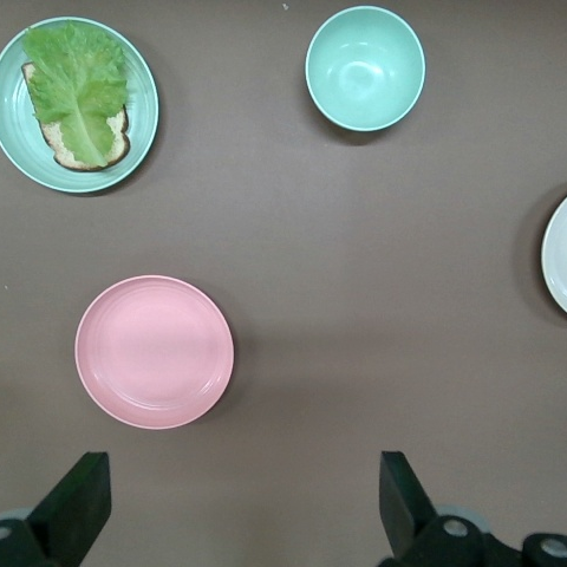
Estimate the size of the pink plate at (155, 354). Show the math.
Physical size ≈ 19.7 cm
Opposite edges: (76, 352), (233, 352)
Apparent size = 233 - 76 = 157 px
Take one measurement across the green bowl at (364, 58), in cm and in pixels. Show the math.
Physical size ≈ 13.4 cm
Opposite edges: (305, 68), (424, 68)
Apparent size = 424 - 305 = 119 px
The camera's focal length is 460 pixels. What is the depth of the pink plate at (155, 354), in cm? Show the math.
Depth = focal length × physical size / apparent size = 460 × 19.7 / 157 = 57.7 cm
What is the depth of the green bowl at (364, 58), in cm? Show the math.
Depth = focal length × physical size / apparent size = 460 × 13.4 / 119 = 51.8 cm
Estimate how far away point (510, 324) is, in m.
0.601
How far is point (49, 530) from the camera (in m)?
0.113
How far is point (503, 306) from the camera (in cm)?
59.8
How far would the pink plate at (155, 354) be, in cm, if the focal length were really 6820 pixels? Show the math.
Depth = focal length × physical size / apparent size = 6820 × 19.7 / 157 = 855.8 cm
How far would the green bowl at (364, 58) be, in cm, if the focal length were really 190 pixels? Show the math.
Depth = focal length × physical size / apparent size = 190 × 13.4 / 119 = 21.4 cm
